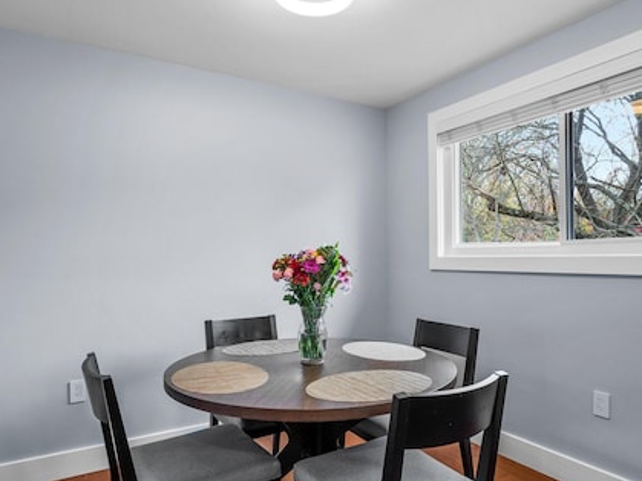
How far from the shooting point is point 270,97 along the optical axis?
300 centimetres

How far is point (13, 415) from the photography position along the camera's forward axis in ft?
7.31

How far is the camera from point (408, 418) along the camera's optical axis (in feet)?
3.41

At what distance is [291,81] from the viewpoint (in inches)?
117

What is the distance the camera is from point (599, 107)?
7.26ft

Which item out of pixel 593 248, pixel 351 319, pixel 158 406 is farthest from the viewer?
pixel 351 319

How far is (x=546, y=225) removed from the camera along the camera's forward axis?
2482mm

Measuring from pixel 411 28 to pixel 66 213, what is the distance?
2015 mm

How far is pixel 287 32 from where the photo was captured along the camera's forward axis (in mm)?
2325

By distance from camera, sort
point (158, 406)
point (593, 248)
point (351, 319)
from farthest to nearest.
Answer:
point (351, 319), point (158, 406), point (593, 248)

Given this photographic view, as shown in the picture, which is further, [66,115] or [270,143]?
[270,143]

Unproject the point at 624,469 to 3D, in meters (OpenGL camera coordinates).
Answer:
(1.36, -1.03, -1.92)

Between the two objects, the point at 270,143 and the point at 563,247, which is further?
the point at 270,143

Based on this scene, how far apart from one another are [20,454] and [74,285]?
2.83 ft

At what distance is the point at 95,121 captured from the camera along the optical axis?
2.48 metres

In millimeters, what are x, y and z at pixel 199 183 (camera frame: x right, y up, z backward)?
(-730, 343, -2749)

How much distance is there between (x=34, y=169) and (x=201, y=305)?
3.67 feet

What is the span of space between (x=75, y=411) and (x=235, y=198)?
4.82 feet

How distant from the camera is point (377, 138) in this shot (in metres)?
3.46

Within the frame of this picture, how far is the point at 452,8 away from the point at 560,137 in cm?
89

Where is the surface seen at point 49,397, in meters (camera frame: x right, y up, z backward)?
(-1.39, -0.81, -2.31)

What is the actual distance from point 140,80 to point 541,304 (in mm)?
2532

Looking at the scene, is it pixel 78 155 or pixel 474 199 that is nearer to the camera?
pixel 78 155
